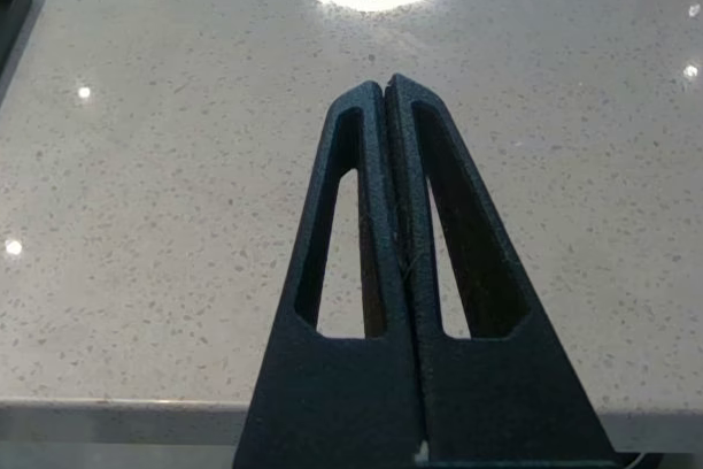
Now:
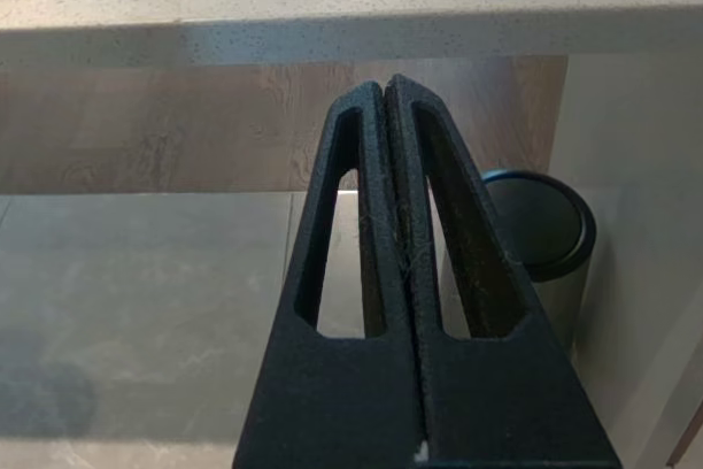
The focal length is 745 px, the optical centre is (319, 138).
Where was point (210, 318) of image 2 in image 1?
out of view
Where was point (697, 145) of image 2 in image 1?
out of view
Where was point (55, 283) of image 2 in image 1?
hidden
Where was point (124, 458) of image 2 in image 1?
out of view
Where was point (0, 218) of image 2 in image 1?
out of view
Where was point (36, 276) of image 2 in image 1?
out of view
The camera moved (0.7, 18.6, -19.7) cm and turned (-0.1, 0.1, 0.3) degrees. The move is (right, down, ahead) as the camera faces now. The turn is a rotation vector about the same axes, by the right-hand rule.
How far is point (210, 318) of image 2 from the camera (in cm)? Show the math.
In image 1: out of view, so can't triangulate
Estimated depth ≈ 126.7 cm
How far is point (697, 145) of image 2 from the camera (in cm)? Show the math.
In image 1: out of view, so can't triangulate
Estimated depth ≈ 72.0 cm
